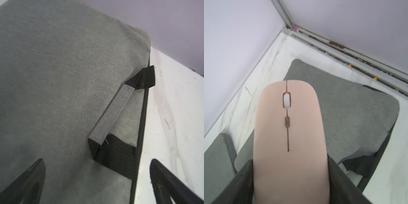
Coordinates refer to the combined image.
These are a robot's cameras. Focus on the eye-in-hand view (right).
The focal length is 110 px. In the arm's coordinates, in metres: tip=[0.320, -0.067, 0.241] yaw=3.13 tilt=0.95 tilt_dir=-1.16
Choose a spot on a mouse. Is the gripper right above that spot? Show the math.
Mouse: at (289, 141)
Spot straight below the gripper: (290, 166)
Gap right in the image ≈ 0.010 m
Gap up in the image ≈ 0.017 m
Image right, in the arm's axes = (cos(yaw), sin(yaw)) = (cos(3.13), sin(3.13)) = (-1.000, 0.012)
Image up, in the arm's axes = (-sin(yaw), cos(yaw)) = (-0.012, -1.000)
Move = gap right · image right + gap up · image up = 0.010 · (-1.000, 0.012) + 0.017 · (-0.012, -1.000) = (-0.010, -0.017) m
New position = tip + move = (0.320, -0.067) + (-0.010, -0.017) = (0.310, -0.084) m
Length of the move = √((-0.010)² + (-0.017)²) = 0.01972 m
Lined up (within 0.02 m)? 0.01972 < 0.02, so yes
